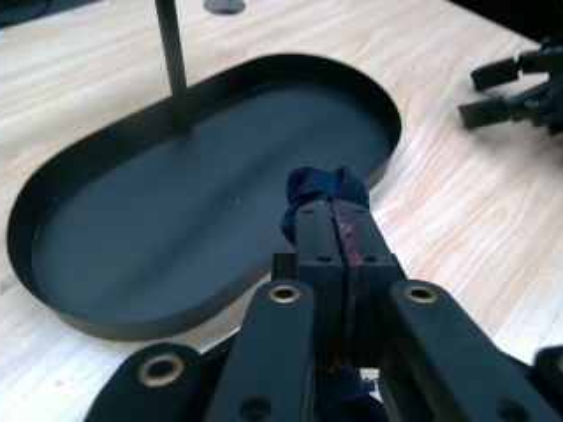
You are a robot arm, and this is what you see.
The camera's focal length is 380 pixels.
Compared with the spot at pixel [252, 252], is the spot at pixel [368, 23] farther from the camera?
yes

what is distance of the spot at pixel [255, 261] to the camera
The estimated depth of the spot at pixel [255, 261] from the camera is 25.3 cm.

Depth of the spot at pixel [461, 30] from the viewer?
The depth of the spot at pixel [461, 30] is 45.8 cm.

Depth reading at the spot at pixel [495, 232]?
From the look of it, the spot at pixel [495, 232] is 28.1 cm from the camera.

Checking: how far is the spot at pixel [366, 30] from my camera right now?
Along the camera's viewing axis, the spot at pixel [366, 30] is 43.8 cm out.

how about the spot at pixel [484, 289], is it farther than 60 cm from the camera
no

